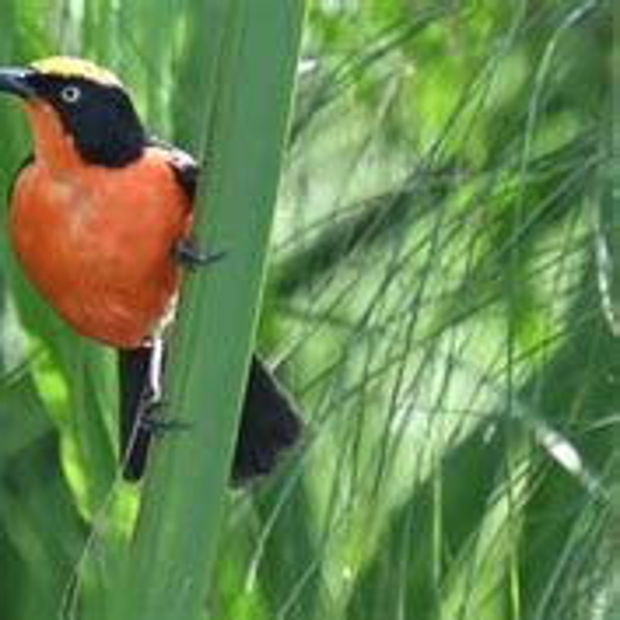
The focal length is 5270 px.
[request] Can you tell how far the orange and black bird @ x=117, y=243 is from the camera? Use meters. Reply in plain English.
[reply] The orange and black bird @ x=117, y=243 lies at roughly 1.99 meters from the camera.
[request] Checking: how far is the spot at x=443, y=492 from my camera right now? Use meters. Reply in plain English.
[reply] The spot at x=443, y=492 sits 1.99 meters from the camera.
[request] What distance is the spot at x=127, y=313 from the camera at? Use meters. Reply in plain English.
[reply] The spot at x=127, y=313 sits 1.97 meters from the camera.
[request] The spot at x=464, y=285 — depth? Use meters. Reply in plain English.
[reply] Along the camera's viewing axis, the spot at x=464, y=285 is 1.85 meters out.
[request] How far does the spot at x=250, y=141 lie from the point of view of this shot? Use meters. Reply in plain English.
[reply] From where the picture was taken, the spot at x=250, y=141 is about 1.58 meters away.
